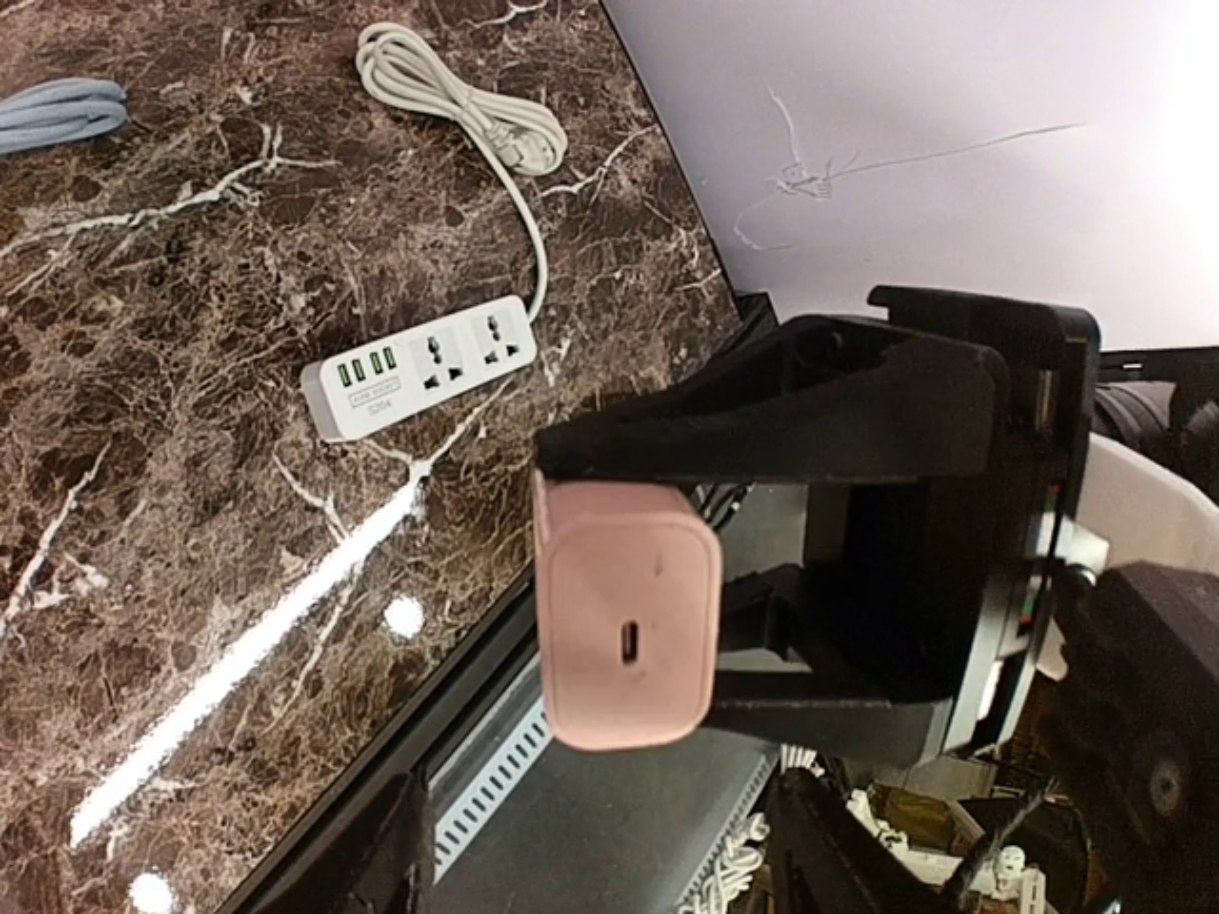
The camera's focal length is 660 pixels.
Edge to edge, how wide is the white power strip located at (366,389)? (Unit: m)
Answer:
About 0.047 m.
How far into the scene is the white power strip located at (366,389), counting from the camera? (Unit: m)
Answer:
About 0.356 m.
